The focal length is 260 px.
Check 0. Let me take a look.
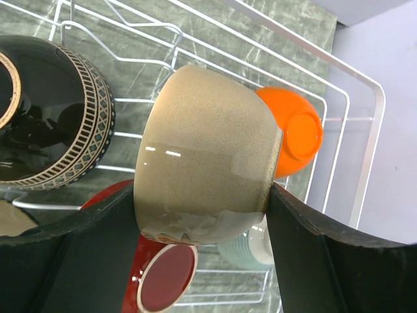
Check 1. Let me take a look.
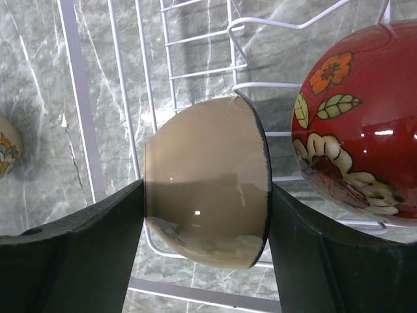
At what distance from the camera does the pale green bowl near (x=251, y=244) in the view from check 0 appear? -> 27.3 centimetres
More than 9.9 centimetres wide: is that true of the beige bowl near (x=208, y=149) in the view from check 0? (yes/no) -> No
